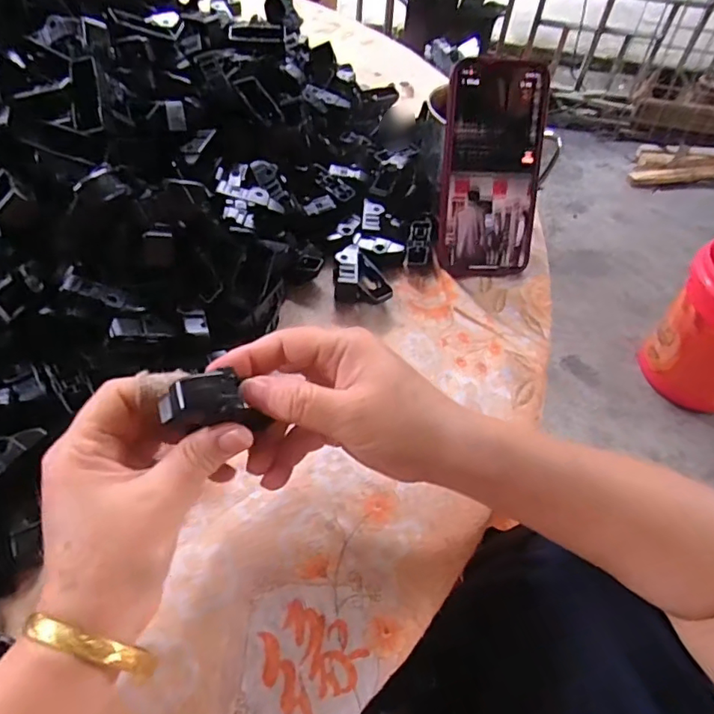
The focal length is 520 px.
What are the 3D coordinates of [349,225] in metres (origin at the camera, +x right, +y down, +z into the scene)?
(-0.006, -0.110, 0.434)

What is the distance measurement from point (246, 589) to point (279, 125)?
349 mm

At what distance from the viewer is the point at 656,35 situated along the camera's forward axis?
4.351ft

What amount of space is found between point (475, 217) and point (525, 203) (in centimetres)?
4.0

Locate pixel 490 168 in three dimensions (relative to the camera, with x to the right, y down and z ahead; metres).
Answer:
(0.103, -0.145, 0.398)

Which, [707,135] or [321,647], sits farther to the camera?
[707,135]

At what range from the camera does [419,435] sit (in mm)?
238

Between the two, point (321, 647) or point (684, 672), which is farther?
point (684, 672)

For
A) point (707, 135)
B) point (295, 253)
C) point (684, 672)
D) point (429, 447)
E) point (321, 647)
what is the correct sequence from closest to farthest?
1. point (429, 447)
2. point (321, 647)
3. point (684, 672)
4. point (295, 253)
5. point (707, 135)

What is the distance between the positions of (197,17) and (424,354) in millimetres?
368

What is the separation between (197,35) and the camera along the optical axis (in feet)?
1.45

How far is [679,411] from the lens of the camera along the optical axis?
1.20 metres

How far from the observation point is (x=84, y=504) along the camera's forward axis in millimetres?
215

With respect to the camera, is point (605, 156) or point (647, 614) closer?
point (647, 614)

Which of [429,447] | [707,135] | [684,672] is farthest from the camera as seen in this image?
[707,135]

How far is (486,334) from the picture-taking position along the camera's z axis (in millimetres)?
388

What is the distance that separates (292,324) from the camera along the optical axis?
38.9 cm

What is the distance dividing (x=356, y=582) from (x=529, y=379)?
186mm

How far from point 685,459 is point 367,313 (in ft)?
3.51

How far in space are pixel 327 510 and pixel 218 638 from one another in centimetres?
8.7

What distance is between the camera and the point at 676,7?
4.104 feet

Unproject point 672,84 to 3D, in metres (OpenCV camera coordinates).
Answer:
(0.829, -0.717, 1.360)

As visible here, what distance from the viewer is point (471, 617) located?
396mm
